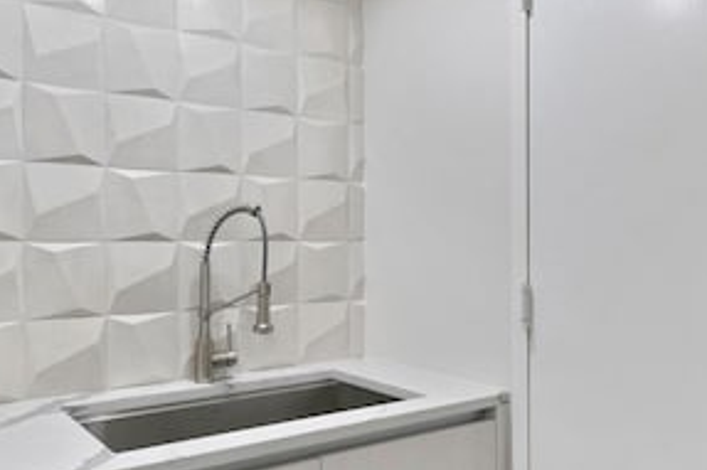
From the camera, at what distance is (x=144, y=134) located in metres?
1.84

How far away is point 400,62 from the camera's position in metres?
2.15

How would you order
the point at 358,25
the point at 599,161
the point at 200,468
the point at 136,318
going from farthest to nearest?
the point at 358,25 → the point at 136,318 → the point at 599,161 → the point at 200,468

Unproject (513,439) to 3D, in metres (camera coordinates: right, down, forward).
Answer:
(0.42, 0.54, 1.73)

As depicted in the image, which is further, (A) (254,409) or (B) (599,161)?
(A) (254,409)

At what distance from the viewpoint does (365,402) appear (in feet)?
6.41

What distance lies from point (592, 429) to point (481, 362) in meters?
0.38

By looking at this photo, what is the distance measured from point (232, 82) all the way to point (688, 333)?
1408 millimetres

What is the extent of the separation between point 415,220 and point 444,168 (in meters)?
0.20

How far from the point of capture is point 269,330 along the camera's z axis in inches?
75.7

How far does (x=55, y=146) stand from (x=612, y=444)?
1538mm

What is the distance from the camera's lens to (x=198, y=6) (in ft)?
6.40

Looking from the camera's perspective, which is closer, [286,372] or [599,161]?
[599,161]

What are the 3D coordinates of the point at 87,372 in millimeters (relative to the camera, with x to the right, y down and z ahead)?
(-710, 370, 1742)

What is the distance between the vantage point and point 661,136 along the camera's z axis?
1.41 meters

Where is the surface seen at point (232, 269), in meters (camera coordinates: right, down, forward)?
(-0.37, 0.11, 2.01)

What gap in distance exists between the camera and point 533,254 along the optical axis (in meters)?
1.69

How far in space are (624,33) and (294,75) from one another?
1.03 m

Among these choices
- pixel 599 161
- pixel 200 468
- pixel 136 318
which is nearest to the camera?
pixel 200 468

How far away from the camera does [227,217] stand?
1945mm

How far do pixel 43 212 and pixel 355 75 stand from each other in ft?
3.68

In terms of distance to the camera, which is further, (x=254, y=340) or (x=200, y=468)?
(x=254, y=340)

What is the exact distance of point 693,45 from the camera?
136cm
